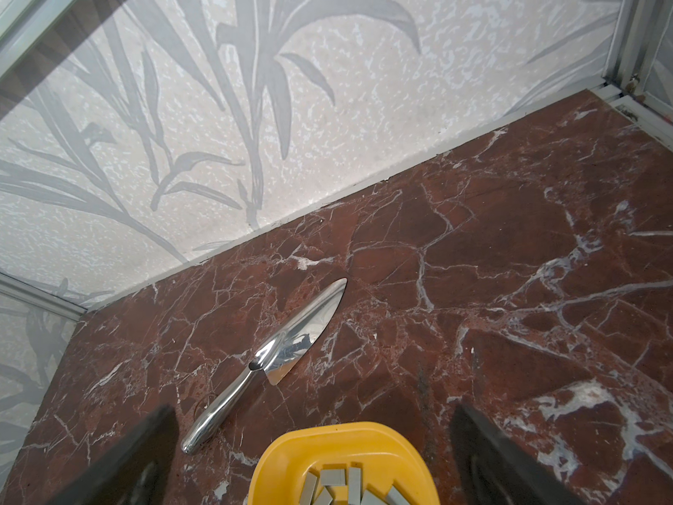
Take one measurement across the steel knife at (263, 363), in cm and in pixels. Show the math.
True size ≈ 4.6 cm
Endpoints: (254, 355), (281, 379)
Size in the image = √((281 - 254)² + (379 - 355)²) = 36 px
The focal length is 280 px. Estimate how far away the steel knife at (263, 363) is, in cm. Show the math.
Depth = focal length × true size / size in the image = 280 × 4.6 / 36 = 35.8 cm
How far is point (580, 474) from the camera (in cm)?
21.5
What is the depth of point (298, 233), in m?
0.502
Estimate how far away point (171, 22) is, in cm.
34.3
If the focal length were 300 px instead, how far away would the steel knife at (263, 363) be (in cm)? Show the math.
Depth = focal length × true size / size in the image = 300 × 4.6 / 36 = 38.3 cm
